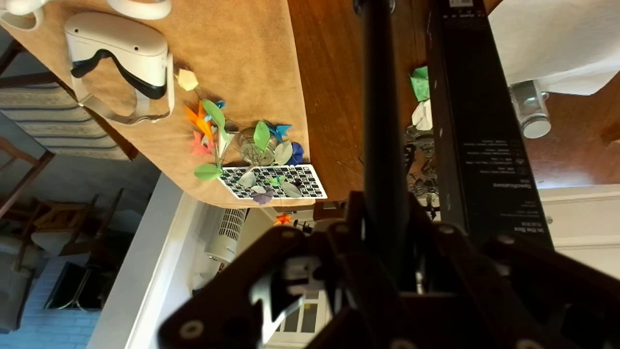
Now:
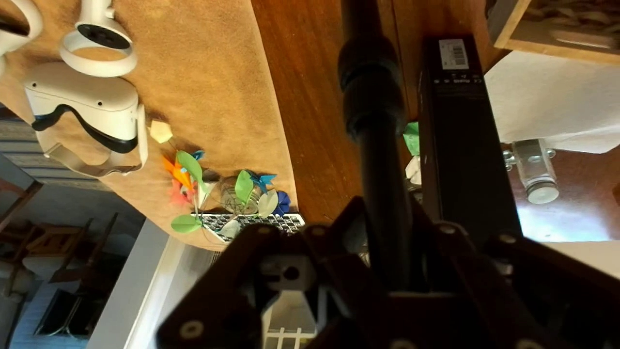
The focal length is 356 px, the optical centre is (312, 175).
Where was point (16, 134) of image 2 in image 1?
[30, 102]
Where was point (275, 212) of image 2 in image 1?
[289, 162]
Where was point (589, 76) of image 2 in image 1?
[580, 17]
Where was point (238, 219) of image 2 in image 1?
[254, 171]
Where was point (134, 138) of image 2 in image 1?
[164, 86]
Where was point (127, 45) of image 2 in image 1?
out of view
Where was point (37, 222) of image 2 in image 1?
[43, 199]
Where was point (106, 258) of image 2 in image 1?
[112, 235]
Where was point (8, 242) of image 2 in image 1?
[15, 220]
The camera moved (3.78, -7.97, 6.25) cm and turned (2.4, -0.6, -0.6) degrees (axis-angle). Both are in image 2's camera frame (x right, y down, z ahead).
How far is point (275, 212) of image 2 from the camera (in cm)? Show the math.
In image 1: (289, 162)
Lens distortion: small
With the camera's turn undone = (289, 162) rotated by (-2.4, 0.6, 0.6) degrees = (293, 177)
Parallax in y = 177 − 212 = -35 px
Pixels from centre = 177 − 175 = 2 px
Depth = (focal length × move down − pixels from centre × move ahead) ÷ parallax = (356 × (-7.97) − 2 × 6.25) ÷ (-35) = (-2837.32 − 12.5) ÷ (-35) = -2849.82 ÷ (-35) = 81.4 cm
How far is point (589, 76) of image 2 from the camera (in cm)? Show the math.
In image 1: (580, 17)
Lens distortion: small
With the camera's turn undone = (580, 17) rotated by (-2.4, 0.6, 0.6) degrees = (583, 36)
Parallax in y = 36 − 76 = -40 px
Pixels from centre = 36 − 175 = -139 px
Depth = (focal length × move down − pixels from centre × move ahead) ÷ parallax = (356 × (-7.97) − (-139) × 6.25) ÷ (-40) = (-2837.32 − (-868.75)) ÷ (-40) = -1968.57 ÷ (-40) = 49.2 cm
